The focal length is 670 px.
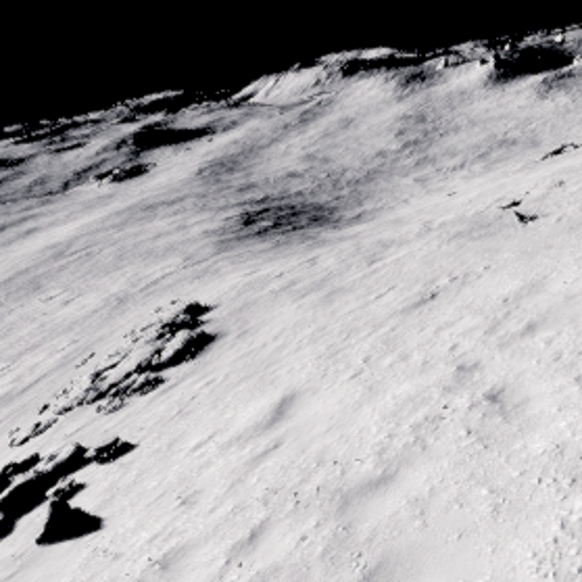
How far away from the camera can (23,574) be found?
9.38 m

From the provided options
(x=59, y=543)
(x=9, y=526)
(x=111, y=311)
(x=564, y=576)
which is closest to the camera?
(x=564, y=576)

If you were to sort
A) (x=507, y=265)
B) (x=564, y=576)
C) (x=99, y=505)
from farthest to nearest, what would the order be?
(x=507, y=265)
(x=99, y=505)
(x=564, y=576)

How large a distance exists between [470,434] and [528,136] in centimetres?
6903

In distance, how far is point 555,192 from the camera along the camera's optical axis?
2196 cm

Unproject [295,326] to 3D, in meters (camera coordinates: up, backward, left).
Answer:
(-0.81, -16.29, -0.07)

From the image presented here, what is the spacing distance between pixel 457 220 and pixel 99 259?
3088cm

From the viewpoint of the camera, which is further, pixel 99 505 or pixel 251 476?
pixel 99 505

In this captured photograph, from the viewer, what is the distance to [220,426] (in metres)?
11.6

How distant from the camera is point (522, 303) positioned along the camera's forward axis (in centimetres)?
1133

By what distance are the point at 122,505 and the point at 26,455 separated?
7530 millimetres

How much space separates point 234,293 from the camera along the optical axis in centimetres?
2492

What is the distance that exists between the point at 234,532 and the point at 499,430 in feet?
10.2

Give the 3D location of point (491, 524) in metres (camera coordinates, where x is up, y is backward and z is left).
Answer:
(-1.91, -5.77, -1.65)

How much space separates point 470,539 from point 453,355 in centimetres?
462

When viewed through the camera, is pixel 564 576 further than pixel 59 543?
No

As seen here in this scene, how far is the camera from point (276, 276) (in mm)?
25729

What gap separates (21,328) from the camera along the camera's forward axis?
37202mm

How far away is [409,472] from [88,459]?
8210 millimetres

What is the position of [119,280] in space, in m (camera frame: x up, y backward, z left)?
(0.72, -39.40, 10.23)

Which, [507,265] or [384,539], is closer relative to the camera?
[384,539]

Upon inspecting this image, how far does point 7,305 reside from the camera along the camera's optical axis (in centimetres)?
4375

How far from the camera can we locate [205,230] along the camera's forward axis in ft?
162
